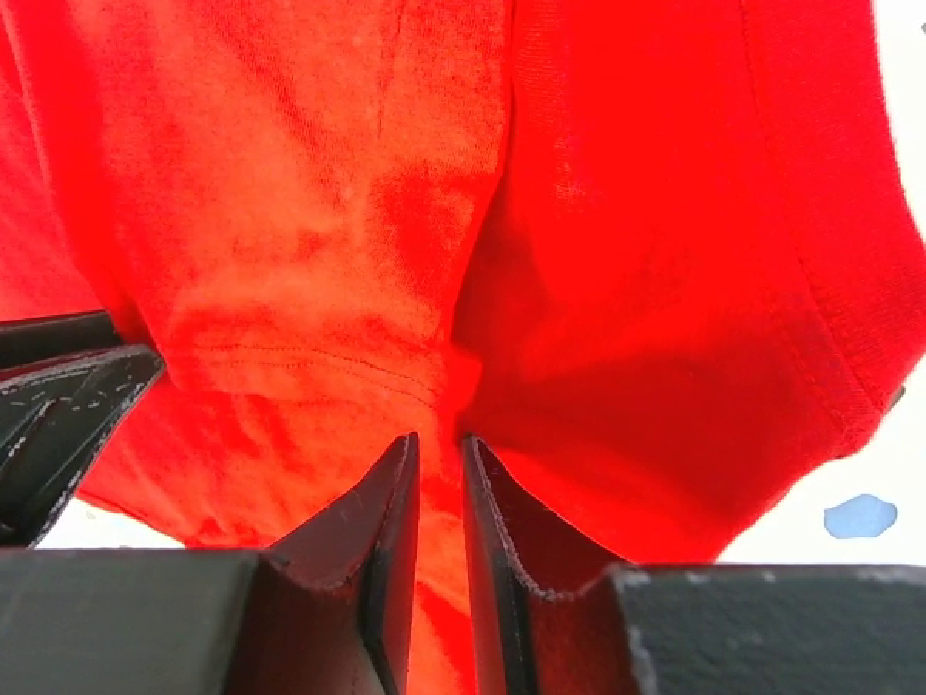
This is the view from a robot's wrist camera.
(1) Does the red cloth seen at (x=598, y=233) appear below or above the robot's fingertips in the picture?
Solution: above
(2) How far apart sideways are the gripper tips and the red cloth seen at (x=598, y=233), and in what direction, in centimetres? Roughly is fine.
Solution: 3 centimetres to the right
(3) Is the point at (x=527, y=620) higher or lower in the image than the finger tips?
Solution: lower
